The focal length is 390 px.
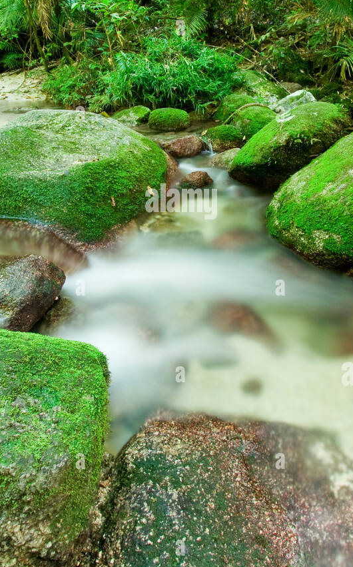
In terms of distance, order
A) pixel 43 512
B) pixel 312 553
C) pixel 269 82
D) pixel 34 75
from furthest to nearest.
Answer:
pixel 34 75 → pixel 269 82 → pixel 312 553 → pixel 43 512

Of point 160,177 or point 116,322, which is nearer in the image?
point 116,322

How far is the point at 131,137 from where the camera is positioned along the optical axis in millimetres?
4419

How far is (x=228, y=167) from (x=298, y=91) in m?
2.09

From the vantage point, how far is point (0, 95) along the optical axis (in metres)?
9.68

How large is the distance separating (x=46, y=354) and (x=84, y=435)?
46 cm

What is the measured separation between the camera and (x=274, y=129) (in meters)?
4.37

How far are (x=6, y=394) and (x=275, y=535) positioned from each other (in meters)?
1.29

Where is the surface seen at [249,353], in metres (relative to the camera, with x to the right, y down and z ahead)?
(0.51, 0.47, 2.82)

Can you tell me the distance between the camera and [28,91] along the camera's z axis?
9.44 m

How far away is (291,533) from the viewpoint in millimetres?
1852

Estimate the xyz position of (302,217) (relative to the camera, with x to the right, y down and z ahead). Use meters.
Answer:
(1.16, -0.62, 3.53)

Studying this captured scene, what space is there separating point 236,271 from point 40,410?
2.34 m

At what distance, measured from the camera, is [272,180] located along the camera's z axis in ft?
14.9

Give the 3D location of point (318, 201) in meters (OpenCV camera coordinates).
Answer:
(1.28, -0.75, 3.42)

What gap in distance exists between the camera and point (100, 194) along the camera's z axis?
151 inches

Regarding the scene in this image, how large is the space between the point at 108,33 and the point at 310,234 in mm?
6113

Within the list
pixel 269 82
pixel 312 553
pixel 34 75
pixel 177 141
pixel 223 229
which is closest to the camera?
pixel 312 553

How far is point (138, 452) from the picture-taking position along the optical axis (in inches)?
81.2

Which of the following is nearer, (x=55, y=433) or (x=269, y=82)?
(x=55, y=433)

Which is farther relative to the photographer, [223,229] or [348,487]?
[223,229]

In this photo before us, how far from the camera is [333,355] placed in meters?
2.79

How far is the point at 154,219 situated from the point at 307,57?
521 centimetres
